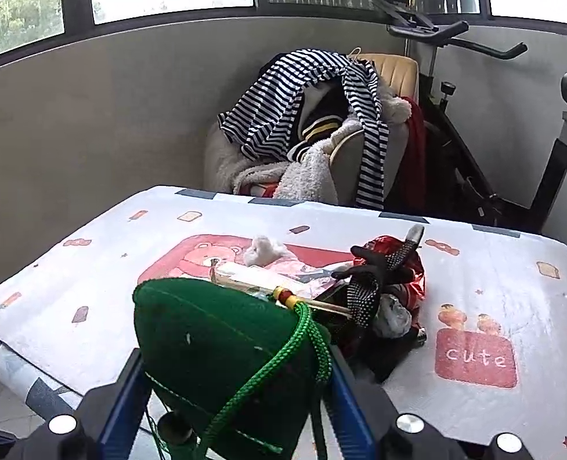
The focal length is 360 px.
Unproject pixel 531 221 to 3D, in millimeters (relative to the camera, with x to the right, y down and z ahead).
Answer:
(724, -47, 856)

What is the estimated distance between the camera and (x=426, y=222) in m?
0.617

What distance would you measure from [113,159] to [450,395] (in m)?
1.197

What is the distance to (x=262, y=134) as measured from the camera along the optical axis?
1035mm

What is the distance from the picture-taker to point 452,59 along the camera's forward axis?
1227mm

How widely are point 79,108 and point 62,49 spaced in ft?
0.741

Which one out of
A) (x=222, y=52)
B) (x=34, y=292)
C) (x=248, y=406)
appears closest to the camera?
(x=248, y=406)

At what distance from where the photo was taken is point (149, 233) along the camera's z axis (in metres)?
0.612

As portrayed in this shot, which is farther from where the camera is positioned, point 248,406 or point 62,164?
point 62,164

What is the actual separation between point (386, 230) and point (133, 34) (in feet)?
3.400

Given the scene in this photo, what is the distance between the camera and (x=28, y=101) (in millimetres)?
922

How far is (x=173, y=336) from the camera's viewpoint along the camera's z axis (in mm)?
99

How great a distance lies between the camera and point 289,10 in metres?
1.324

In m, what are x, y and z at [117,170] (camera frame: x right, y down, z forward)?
(-0.573, -0.223, 1.150)

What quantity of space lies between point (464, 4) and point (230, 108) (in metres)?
1.239

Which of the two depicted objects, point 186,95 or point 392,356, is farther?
point 186,95

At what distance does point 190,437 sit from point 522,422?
29.8cm

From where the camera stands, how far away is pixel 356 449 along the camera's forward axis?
0.076 metres

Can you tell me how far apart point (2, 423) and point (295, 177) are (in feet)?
3.642

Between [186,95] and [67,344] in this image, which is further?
[186,95]

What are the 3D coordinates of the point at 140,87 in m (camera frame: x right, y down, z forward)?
(-0.468, -0.502, 1.086)

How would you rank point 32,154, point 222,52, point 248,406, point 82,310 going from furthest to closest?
point 222,52
point 32,154
point 82,310
point 248,406

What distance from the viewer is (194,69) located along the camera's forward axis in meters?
1.145
